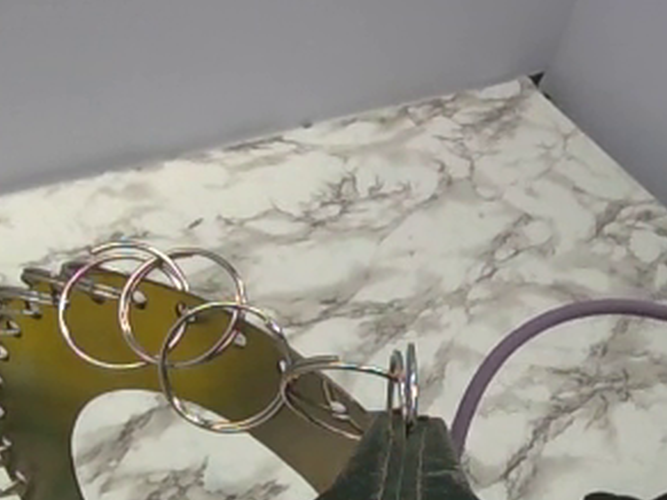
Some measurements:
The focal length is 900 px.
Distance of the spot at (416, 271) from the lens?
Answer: 79.7 centimeters
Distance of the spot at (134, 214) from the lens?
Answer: 77.0 centimeters
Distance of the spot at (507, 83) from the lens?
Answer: 105.9 centimeters
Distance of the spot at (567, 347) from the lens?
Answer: 77.0 centimeters
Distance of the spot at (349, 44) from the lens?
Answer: 86.8 centimeters
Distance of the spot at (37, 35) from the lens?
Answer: 67.5 centimeters
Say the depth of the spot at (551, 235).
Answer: 87.6 centimeters
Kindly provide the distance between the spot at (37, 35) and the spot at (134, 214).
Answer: 16.1 centimeters
